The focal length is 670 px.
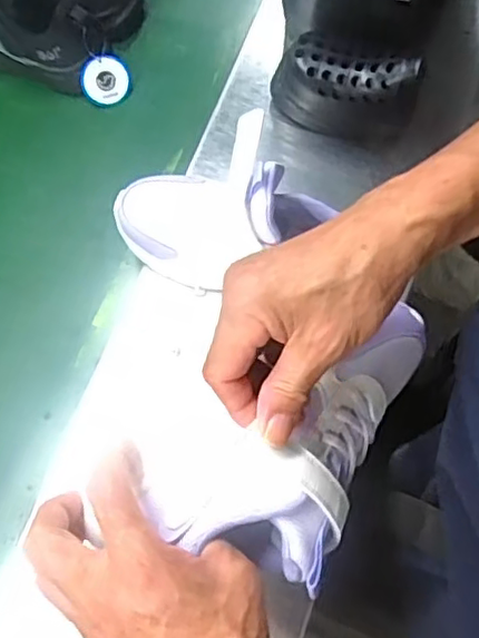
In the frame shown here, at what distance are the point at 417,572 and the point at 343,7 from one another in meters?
0.453

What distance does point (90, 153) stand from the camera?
674 millimetres

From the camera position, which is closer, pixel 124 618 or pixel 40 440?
pixel 124 618

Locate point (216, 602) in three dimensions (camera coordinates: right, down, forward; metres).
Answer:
(-0.011, 0.133, 0.320)

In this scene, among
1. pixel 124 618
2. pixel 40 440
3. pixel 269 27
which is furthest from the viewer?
pixel 269 27

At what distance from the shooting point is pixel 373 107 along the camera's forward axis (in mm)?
580

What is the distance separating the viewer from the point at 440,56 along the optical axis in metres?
0.698

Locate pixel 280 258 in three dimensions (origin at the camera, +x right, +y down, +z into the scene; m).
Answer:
(0.020, -0.030, 0.328)

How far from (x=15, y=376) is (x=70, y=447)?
0.085m

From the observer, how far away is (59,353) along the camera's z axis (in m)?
0.620

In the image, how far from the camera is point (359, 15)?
0.566 meters

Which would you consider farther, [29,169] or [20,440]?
[29,169]

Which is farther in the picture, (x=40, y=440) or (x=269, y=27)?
(x=269, y=27)

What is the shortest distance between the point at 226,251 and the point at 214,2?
1.063ft

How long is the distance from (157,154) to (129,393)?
0.822 feet

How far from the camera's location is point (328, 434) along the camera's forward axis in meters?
0.383

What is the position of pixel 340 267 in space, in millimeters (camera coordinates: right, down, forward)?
(48, -25, 319)

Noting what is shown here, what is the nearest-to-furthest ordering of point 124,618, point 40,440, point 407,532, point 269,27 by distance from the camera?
point 124,618 < point 407,532 < point 40,440 < point 269,27

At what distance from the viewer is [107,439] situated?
1.894 ft

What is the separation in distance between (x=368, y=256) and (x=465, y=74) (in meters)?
0.484

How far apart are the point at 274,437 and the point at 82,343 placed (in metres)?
0.326

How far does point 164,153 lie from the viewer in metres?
0.684

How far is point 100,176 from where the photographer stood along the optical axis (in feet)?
2.194
